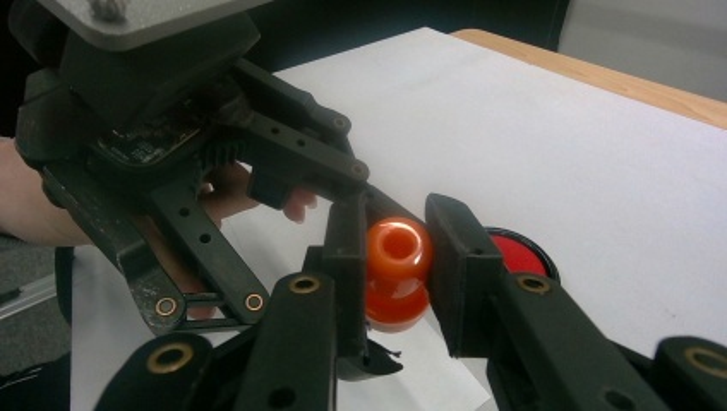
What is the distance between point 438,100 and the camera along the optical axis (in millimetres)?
397

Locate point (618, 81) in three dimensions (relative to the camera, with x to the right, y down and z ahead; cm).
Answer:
(30.0, -14.6, 43.4)

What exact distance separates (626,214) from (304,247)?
0.222 m

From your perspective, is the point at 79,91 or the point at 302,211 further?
the point at 302,211

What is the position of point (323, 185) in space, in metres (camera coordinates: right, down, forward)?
(-0.015, -0.007, 0.138)

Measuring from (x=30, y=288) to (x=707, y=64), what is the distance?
2331 millimetres

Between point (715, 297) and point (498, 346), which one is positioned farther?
point (715, 297)

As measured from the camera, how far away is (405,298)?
97 mm

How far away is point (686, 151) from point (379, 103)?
27.3cm

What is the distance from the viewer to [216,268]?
10.8cm

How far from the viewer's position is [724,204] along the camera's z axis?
0.254 meters

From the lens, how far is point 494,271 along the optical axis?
7.4 centimetres

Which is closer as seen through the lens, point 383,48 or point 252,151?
point 252,151

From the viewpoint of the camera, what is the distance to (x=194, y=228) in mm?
109

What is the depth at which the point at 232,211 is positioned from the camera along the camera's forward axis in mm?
179

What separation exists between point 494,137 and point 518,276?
0.289 m

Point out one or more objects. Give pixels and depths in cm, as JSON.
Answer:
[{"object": "orange stamp", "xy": [395, 271], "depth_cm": 9.2}]

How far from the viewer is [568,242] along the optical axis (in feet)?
0.789
